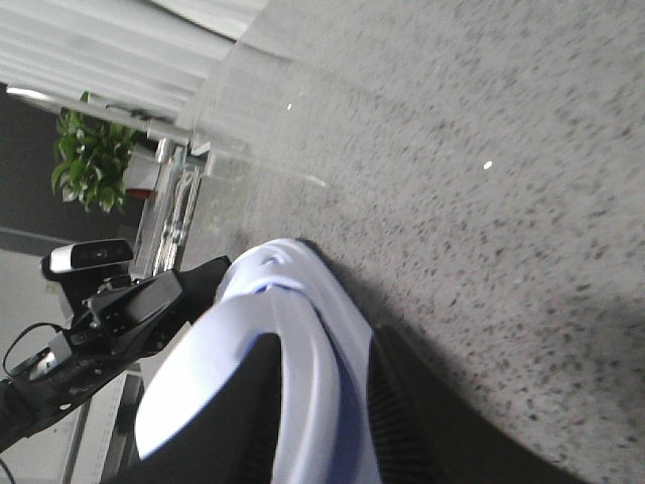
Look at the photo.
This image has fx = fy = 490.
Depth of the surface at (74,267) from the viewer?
0.433 metres

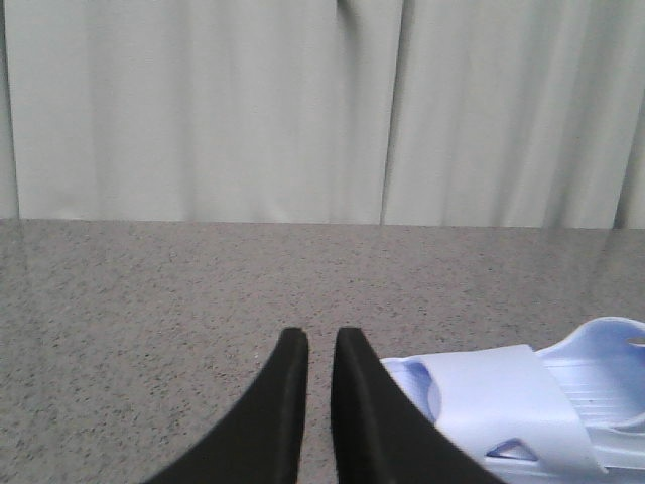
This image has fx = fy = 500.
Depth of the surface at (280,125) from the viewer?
0.609 metres

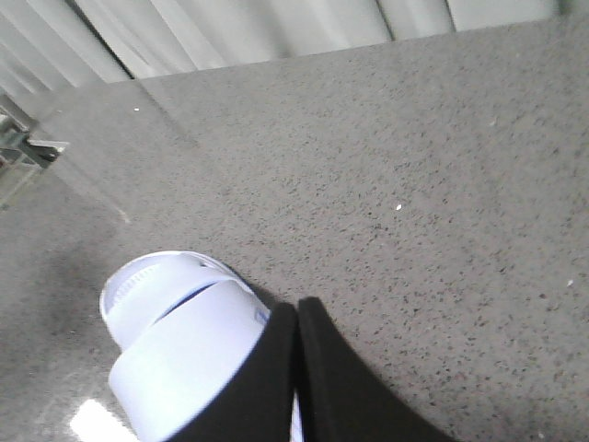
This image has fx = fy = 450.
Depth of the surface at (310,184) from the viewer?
0.429 metres

